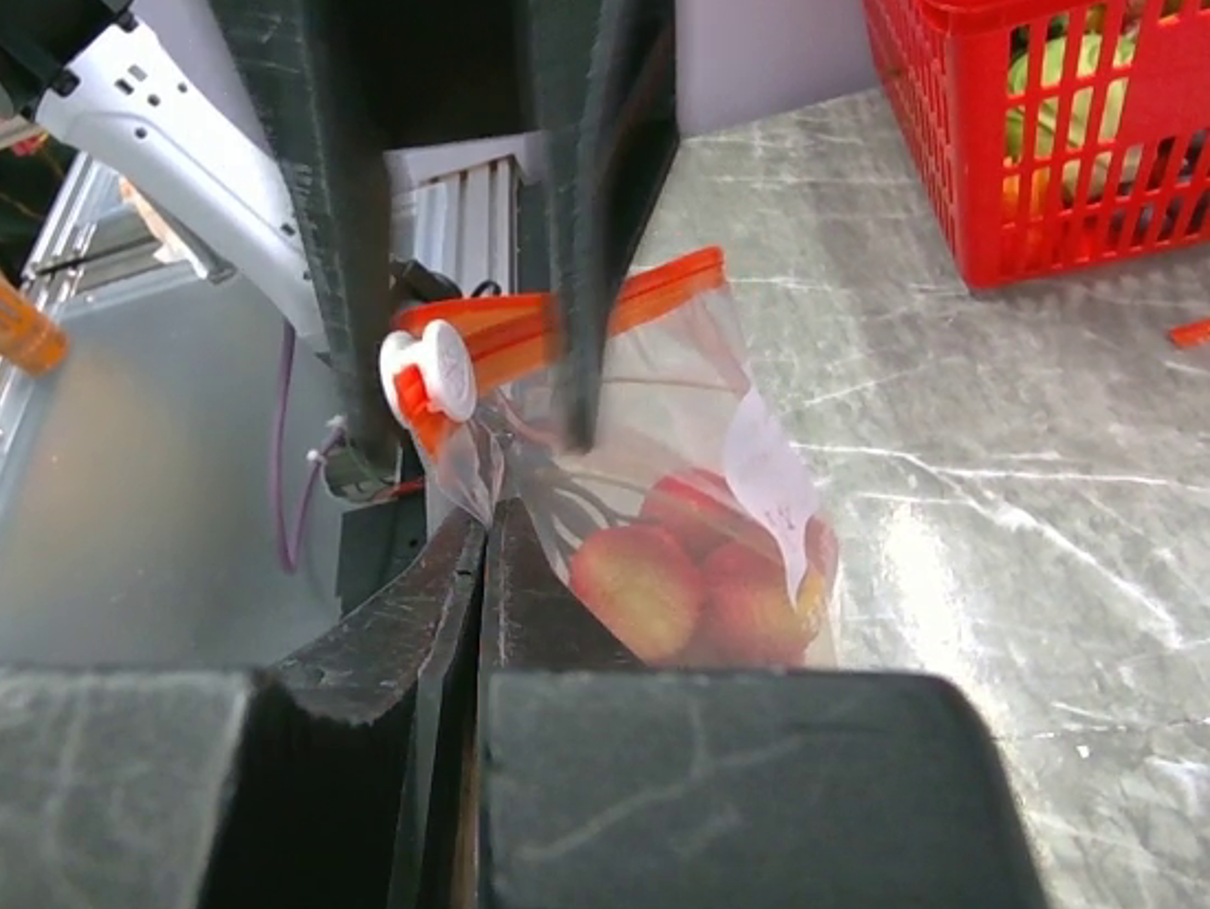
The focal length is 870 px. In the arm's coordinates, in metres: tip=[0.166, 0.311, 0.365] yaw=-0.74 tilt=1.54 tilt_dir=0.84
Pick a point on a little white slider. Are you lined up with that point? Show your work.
Little white slider: pixel (427, 375)
Where the gripper would land, going straight down: (757, 876)
Gap right in the picture: about 0.000 m
Gap up in the picture: about 0.009 m
Picture right, in the arm's axes = (cos(yaw), sin(yaw)) = (cos(-0.74), sin(-0.74)) = (0.738, -0.674)
Picture up, in the arm's axes = (-sin(yaw), cos(yaw)) = (0.674, 0.738)
Move = gap right * picture right + gap up * picture up = 0.000 * (0.738, -0.674) + 0.009 * (0.674, 0.738) = (0.006, 0.007) m
New position = tip + move = (0.166, 0.311) + (0.006, 0.007) = (0.172, 0.318) m
Length of the move = sqrt(0.006^2 + 0.007^2) = 0.009 m
Lined up (within 0.02 m)? 0.009 < 0.02, so yes
